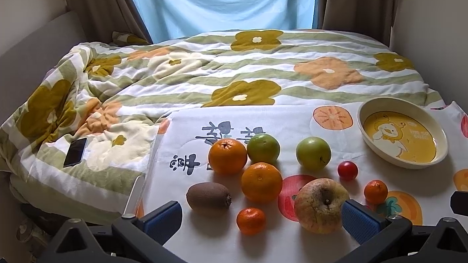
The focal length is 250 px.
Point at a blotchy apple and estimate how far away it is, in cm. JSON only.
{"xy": [319, 201], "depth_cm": 28.2}
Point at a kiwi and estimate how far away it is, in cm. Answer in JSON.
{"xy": [209, 198], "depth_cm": 32.0}
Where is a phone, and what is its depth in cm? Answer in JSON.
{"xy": [74, 156], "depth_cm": 66.9}
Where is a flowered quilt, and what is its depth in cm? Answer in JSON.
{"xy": [112, 96], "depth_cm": 94.7}
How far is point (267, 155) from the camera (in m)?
0.38
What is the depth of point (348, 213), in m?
0.13
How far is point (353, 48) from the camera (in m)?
1.15
